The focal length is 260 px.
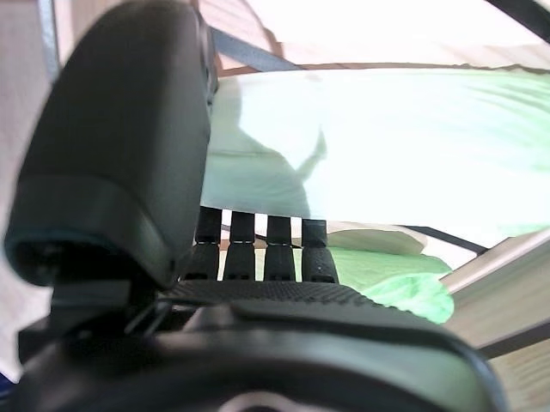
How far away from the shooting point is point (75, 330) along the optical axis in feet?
0.154

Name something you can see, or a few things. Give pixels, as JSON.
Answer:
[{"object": "pale green cabbage", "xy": [404, 146]}]
